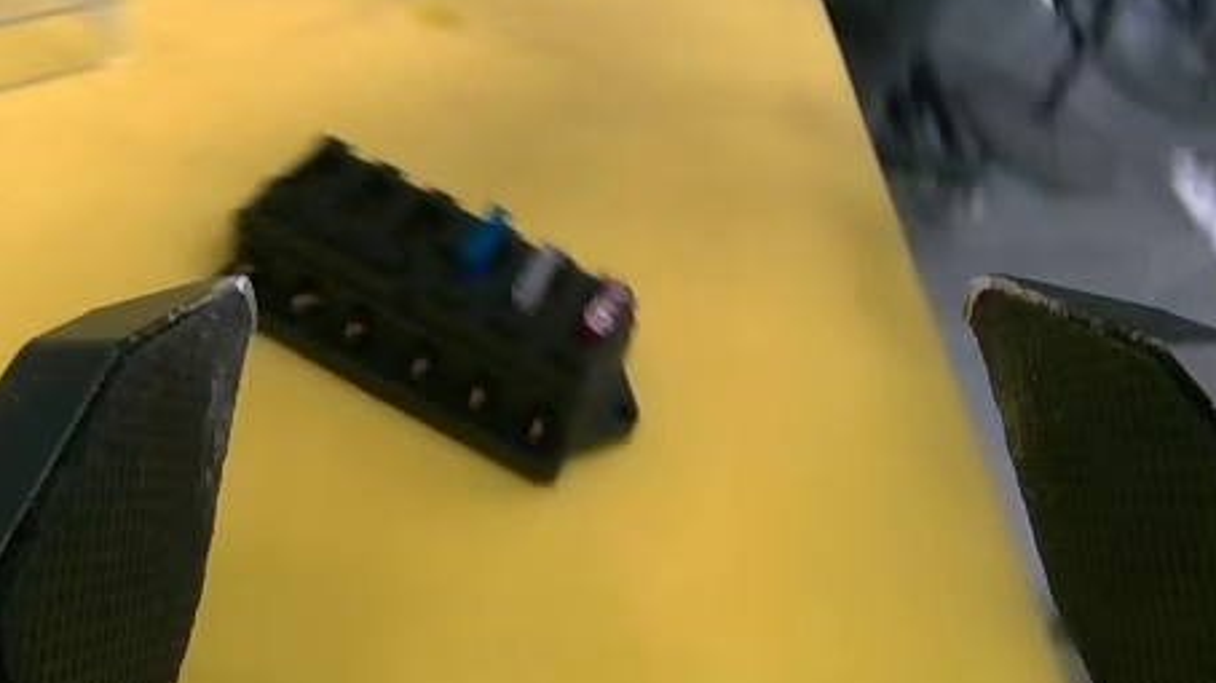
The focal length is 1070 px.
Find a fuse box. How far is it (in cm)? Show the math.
Pixel: (440, 306)
Endpoints: (249, 201), (635, 410)
Apparent size = sqrt((635 - 249)**2 + (410 - 201)**2) = 439 px
Physical size ~ 9.8 cm
Distance from the camera = focal length * physical size / apparent size = 1070 * 9.8 / 439 = 23.9 cm
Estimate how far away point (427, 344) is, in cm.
22.5
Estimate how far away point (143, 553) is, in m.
0.075
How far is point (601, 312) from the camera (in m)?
0.226
